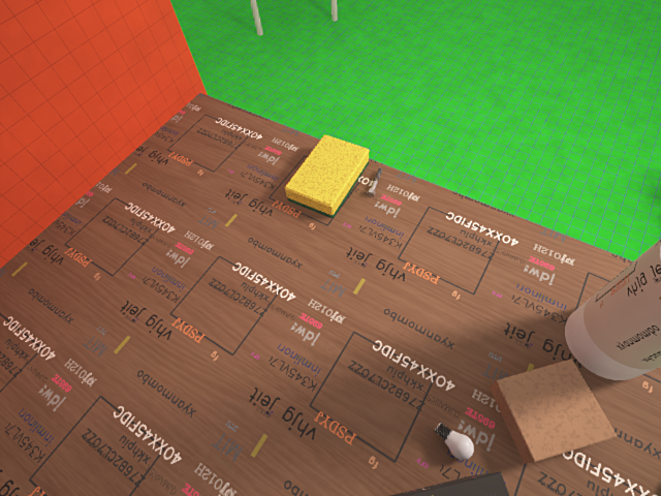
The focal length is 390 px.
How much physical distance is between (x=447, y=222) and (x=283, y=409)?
0.924 ft

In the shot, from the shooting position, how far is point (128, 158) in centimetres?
57.3

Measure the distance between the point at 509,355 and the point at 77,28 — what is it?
0.590 meters

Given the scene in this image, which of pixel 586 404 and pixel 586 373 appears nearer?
pixel 586 404

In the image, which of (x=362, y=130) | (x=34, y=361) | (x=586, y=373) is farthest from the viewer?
(x=362, y=130)

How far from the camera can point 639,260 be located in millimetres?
297

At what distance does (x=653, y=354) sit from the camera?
309 millimetres

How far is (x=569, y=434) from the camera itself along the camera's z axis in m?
0.328

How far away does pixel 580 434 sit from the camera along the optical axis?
0.327m

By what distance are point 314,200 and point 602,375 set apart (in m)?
0.345

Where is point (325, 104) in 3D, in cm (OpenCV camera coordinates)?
(-1.9, -59.7, 164.1)

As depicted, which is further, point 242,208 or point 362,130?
point 362,130

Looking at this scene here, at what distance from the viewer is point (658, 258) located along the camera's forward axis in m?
0.272

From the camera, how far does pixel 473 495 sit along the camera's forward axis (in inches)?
10.55

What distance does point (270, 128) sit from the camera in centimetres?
58.5

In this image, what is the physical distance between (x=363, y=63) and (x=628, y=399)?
171.4cm

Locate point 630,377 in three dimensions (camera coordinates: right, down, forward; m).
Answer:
(0.276, 0.119, 0.362)

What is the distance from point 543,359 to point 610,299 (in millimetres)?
94

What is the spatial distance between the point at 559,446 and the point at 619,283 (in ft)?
0.466

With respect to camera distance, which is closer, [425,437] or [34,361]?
[425,437]

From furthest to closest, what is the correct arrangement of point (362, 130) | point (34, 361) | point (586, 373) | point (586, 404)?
point (362, 130) → point (34, 361) → point (586, 373) → point (586, 404)

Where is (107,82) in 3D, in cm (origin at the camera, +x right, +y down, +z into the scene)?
(-28.5, -21.3, 50.4)

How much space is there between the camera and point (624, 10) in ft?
6.035
